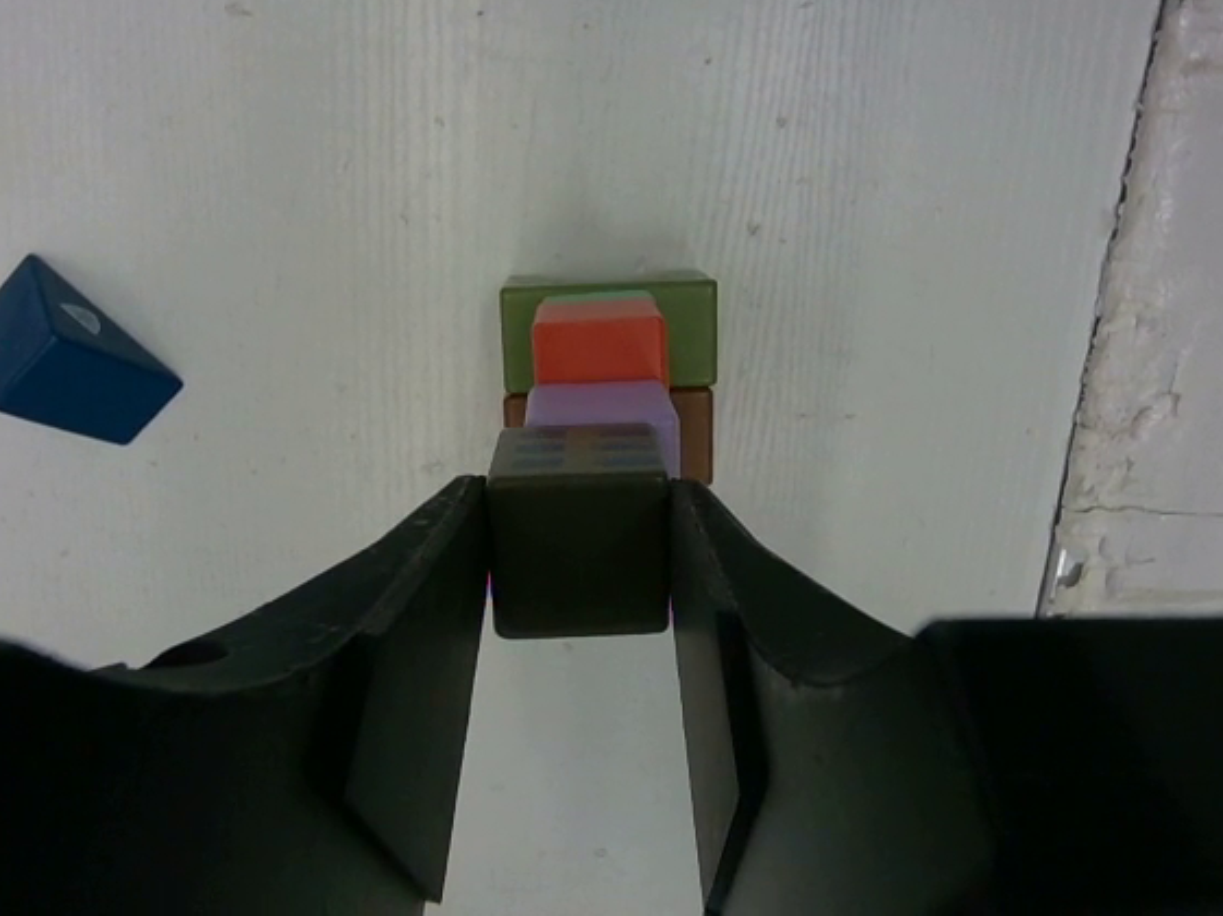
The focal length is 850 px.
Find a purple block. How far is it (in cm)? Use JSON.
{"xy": [600, 406], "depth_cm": 17.8}
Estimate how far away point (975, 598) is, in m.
0.293
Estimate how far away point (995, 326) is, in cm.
26.9
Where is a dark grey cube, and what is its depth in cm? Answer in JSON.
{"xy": [578, 557], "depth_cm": 14.3}
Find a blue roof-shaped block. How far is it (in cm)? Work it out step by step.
Position in the image: (73, 352)
Edge pixels: (22, 417), (108, 316)
Apparent size = sqrt((108 - 22)^2 + (417 - 316)^2) = 133 px
Real size ≈ 3.7 cm
Depth = focal length * real size / apparent size = 850 * 3.7 / 133 = 23.6 cm
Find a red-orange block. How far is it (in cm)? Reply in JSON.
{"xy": [600, 339], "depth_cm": 19.6}
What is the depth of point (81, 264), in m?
0.251
